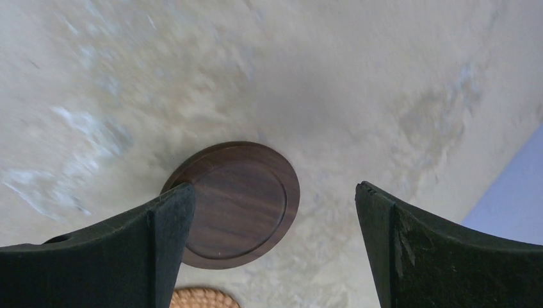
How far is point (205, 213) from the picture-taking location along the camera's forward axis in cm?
16.3

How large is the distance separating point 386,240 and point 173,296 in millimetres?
147

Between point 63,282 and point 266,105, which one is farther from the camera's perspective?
point 266,105

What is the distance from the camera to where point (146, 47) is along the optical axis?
12.4 centimetres

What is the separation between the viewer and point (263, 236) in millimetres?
187

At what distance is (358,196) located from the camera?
14.4 centimetres

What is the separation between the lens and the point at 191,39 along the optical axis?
0.130 m

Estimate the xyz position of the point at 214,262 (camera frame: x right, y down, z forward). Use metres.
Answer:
(-0.041, 0.067, 0.180)

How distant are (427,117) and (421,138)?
18 millimetres

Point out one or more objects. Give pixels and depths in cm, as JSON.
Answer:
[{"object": "dark brown coaster", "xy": [240, 202], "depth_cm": 16.9}]

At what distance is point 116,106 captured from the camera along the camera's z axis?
0.128m

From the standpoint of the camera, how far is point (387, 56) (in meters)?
0.179

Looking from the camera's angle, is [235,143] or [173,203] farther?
[235,143]

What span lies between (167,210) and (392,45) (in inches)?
6.48

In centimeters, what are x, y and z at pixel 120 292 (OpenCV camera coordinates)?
(-4.6, 3.9, 8.0)

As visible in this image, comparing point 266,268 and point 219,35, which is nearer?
point 219,35

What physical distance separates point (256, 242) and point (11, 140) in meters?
0.137

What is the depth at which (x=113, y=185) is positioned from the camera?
142 mm
